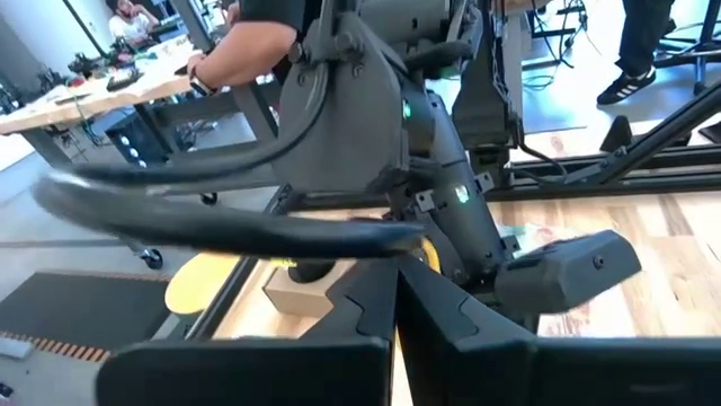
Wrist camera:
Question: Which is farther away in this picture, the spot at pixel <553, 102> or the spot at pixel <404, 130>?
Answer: the spot at pixel <553, 102>

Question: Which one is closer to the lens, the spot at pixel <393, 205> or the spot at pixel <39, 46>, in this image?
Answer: the spot at pixel <393, 205>

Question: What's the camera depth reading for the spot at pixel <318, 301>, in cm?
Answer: around 44.5 cm

